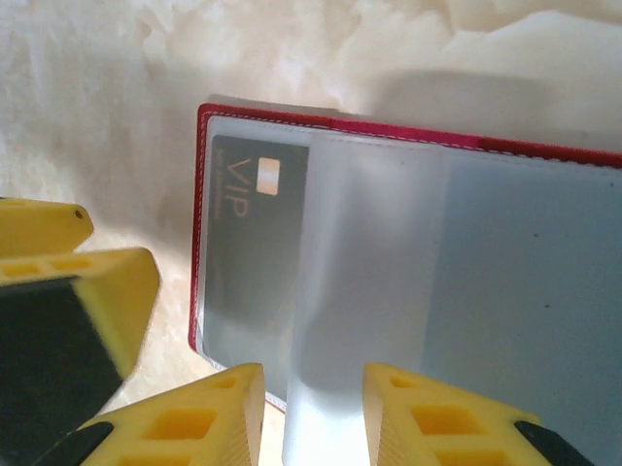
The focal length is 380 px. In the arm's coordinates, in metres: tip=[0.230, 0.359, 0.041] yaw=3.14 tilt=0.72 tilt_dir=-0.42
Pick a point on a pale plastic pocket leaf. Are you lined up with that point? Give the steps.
Pale plastic pocket leaf: pixel (326, 320)
Going straight down, the gripper lands at: (361, 348)
Error right in the picture ≈ -0.012 m
Error up in the picture ≈ 0.006 m
Picture right, in the arm's axes = (cos(yaw), sin(yaw)) = (cos(3.14), sin(3.14)) = (-1.000, 0.002)
Picture up, in the arm's axes = (-sin(yaw), cos(yaw)) = (-0.002, -1.000)
Move = error right · picture right + error up · picture up = -0.012 · (-1.000, 0.002) + 0.006 · (-0.002, -1.000) = (0.012, -0.006) m
Goal = tip + move = (0.230, 0.359) + (0.012, -0.006) = (0.242, 0.353) m
Distance to move = √(0.012² + (-0.006)²) = 0.013 m
Lined up (within 0.02 m)? 0.013 < 0.02, so yes
